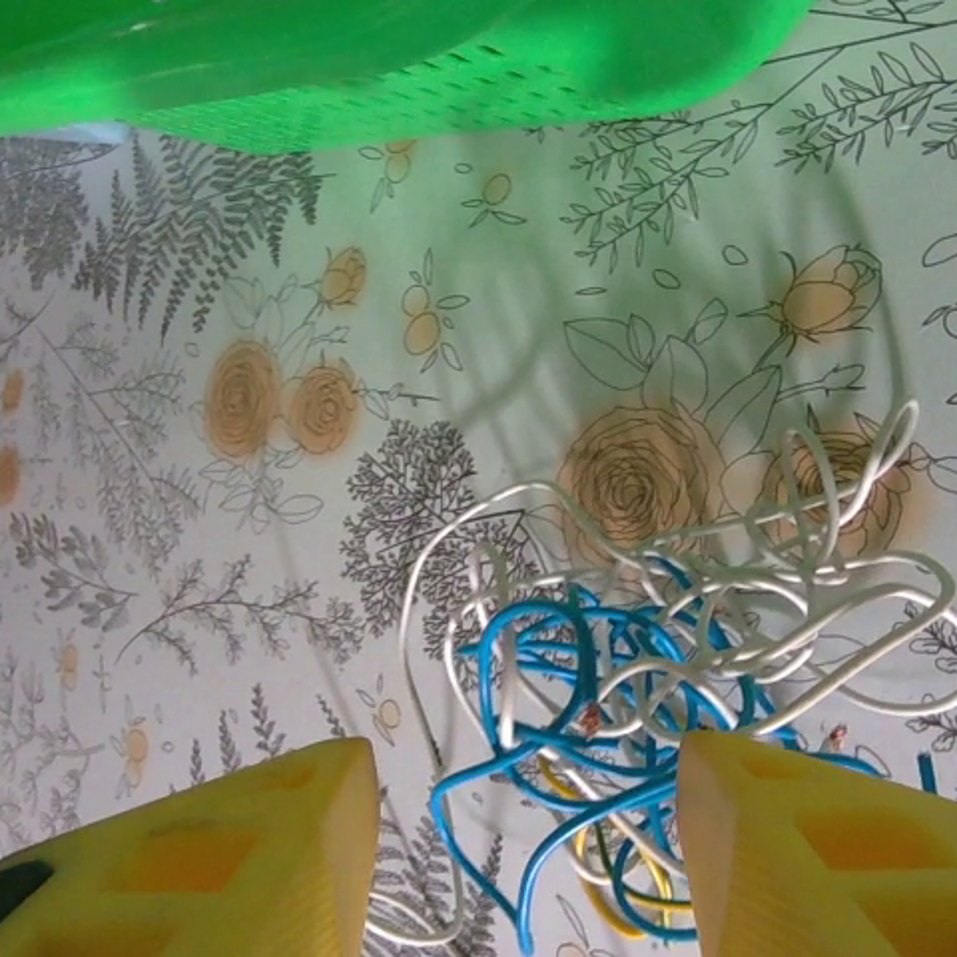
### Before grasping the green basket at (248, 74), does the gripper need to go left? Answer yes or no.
yes

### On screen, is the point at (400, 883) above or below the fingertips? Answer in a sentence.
The point at (400, 883) appears below the fingertips in the image.

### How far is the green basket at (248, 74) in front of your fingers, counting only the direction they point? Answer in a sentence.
Along the gripper's pointing direction, the green basket at (248, 74) lies ahead of the fingertips by 5.2cm.

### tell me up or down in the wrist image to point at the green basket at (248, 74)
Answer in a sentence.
In the wrist camera frame, the gripper points at the green basket at (248, 74) by going up.

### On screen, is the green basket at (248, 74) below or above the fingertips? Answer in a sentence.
In the frame, the green basket at (248, 74) is above the fingertips.

